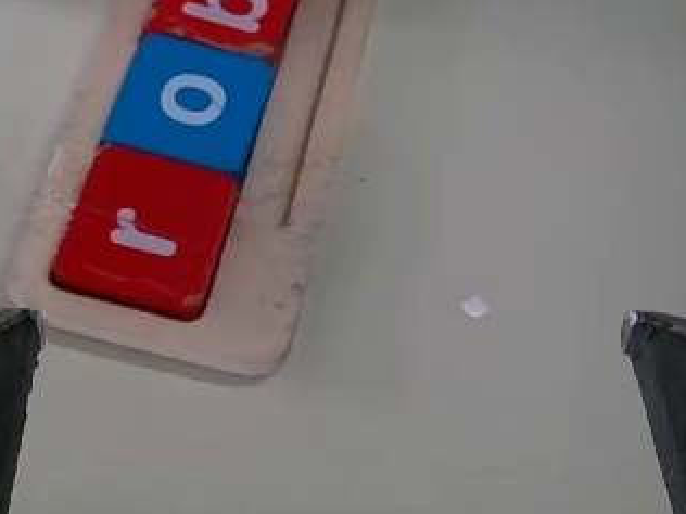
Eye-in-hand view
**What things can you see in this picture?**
A pale wooden tray holding red and blue letter tiles, a small white speck on a light surface, and two dark gripper fingers.

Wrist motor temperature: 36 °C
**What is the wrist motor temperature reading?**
36 °C

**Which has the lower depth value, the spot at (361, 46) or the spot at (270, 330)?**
The spot at (270, 330).

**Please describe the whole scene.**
A pale wooden tray with rounded corners lies on a light, plain surface toward the left. Coloured tiles with white lowercase letters sit in a row inside it, and the tray runs out of view at the top. The tips of two dark gripper fingers show at the left and right edges, and a small white speck lies on the open surface between them.

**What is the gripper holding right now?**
Nothing that can be seen

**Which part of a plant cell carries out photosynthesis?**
The chloroplast

